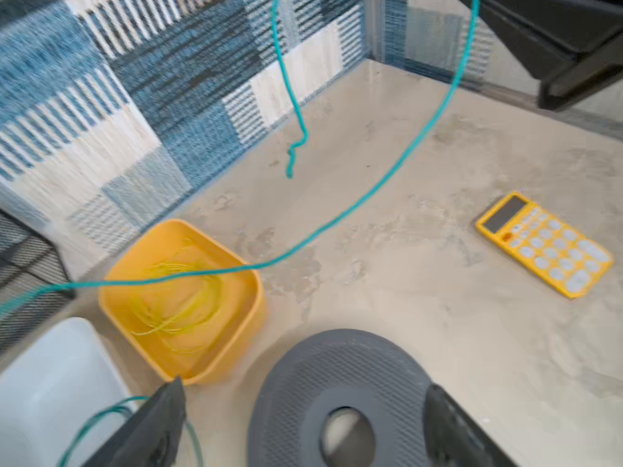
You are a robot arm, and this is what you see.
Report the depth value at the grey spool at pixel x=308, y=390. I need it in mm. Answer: 331
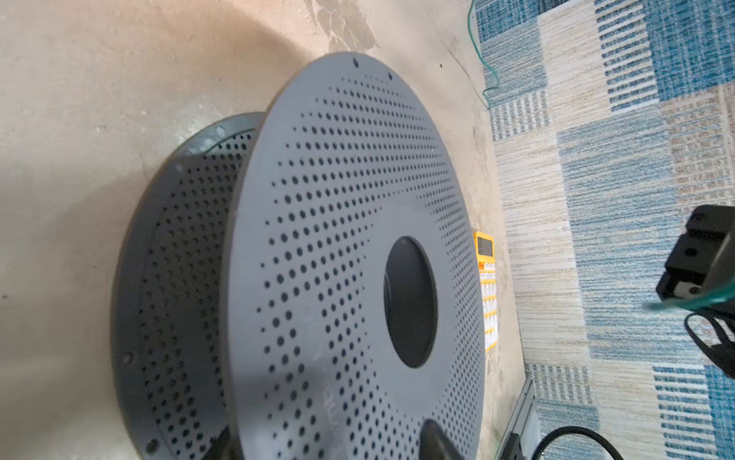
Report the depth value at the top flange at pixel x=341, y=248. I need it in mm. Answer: 109
